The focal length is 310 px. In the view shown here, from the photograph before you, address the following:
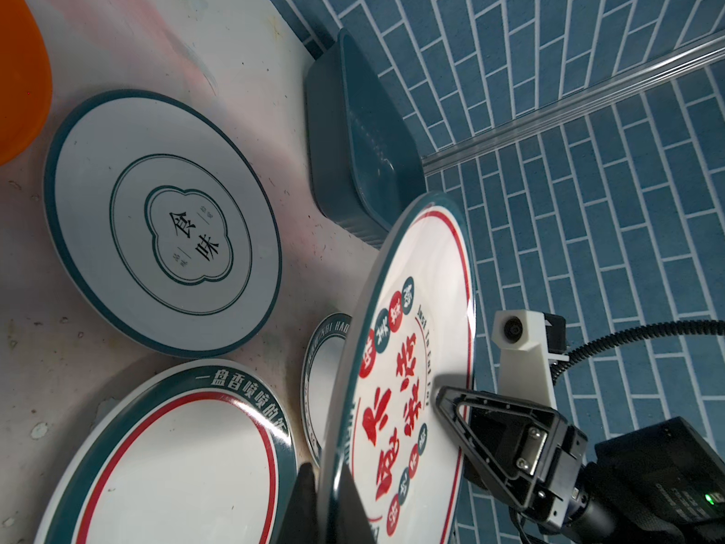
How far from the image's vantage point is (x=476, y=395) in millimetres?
222

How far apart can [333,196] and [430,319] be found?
0.789 ft

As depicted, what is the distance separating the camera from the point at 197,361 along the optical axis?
0.197 metres

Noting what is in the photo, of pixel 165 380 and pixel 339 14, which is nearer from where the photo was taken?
pixel 165 380

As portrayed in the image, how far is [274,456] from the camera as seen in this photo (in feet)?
0.831

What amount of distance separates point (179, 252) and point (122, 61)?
0.133 metres

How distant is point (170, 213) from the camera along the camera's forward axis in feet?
0.708

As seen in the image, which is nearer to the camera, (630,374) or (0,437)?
(0,437)

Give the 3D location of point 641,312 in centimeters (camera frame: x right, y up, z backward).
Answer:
(49.4, -7.2, -62.5)

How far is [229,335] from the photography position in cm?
23.3

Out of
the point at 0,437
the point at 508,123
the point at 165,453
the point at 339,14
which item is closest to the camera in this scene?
the point at 0,437

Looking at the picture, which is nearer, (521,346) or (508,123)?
(521,346)

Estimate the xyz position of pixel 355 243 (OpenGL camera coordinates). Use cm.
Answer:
(-1.6, 4.0, -50.2)

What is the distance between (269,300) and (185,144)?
13.9 cm

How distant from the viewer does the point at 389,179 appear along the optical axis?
686 mm

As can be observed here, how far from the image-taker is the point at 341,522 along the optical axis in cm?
6.5

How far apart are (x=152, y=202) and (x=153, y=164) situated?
0.027 meters

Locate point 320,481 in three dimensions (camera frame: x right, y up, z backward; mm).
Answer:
(-10, -47, -71)

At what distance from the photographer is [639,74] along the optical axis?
681 mm

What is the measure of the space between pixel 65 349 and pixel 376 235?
0.386m

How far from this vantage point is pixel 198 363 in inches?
7.79

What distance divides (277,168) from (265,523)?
32.8cm

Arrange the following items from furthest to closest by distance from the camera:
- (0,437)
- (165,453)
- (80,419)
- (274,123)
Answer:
(274,123)
(165,453)
(80,419)
(0,437)
